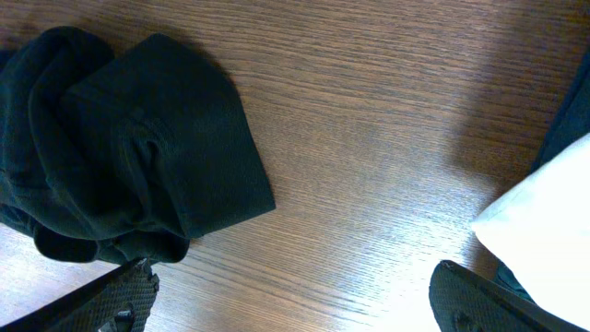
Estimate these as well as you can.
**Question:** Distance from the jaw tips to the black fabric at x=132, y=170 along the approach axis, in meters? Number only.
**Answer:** 0.112

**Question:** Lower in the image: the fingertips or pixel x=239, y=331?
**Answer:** pixel x=239, y=331

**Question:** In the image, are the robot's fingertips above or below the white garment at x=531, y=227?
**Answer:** below

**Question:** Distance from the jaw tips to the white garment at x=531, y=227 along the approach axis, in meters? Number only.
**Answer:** 0.047

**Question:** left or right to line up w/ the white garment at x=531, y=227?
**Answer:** right

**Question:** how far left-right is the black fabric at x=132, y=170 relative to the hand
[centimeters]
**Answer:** 11.1 left

